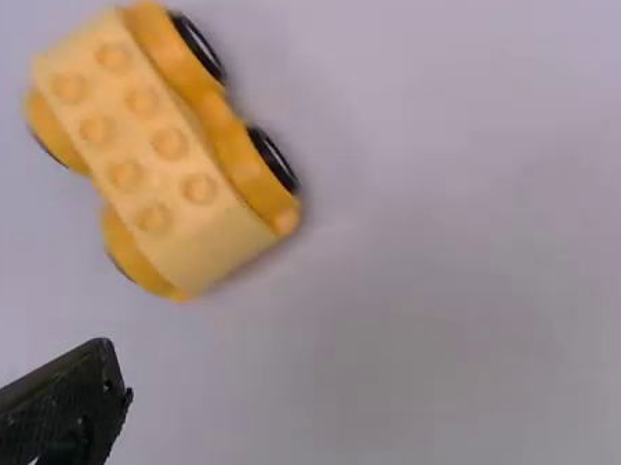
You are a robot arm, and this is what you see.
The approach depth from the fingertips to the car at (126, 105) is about 83 mm.
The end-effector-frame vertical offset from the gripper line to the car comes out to 20 mm up.
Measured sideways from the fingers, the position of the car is 77 mm left.
